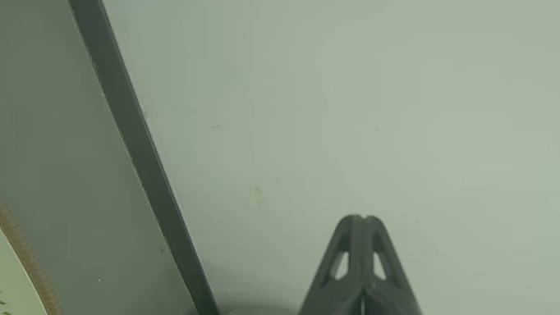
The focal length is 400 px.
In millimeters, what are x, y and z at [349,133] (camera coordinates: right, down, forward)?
(111, -38, 634)

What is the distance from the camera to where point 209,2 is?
0.624 meters

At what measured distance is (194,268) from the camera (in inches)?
32.98

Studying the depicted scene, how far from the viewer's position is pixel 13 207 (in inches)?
22.00

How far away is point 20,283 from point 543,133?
66.7 centimetres

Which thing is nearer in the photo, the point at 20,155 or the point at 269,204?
the point at 20,155

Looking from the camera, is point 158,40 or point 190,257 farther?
point 190,257

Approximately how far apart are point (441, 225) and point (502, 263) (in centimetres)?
13.5

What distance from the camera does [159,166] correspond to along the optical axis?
2.494ft

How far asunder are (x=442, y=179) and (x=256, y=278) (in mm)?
423

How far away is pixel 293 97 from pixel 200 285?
462 mm

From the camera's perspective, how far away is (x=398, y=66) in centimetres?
57.5

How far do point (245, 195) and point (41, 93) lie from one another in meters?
0.327

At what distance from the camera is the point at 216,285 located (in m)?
0.843

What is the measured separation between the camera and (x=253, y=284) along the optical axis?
2.667ft

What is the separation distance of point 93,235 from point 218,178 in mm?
215

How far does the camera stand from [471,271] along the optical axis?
25.79 inches

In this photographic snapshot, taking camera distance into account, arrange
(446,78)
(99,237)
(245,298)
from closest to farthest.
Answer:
(446,78) → (99,237) → (245,298)

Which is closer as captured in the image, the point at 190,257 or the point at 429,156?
the point at 429,156

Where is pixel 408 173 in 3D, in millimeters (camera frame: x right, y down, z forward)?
(209, 25, 628)

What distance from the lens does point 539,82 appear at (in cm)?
51.8

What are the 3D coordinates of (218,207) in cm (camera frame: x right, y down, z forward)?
(-11.0, 9.6, 76.2)

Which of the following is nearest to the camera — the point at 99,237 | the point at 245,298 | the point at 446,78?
the point at 446,78
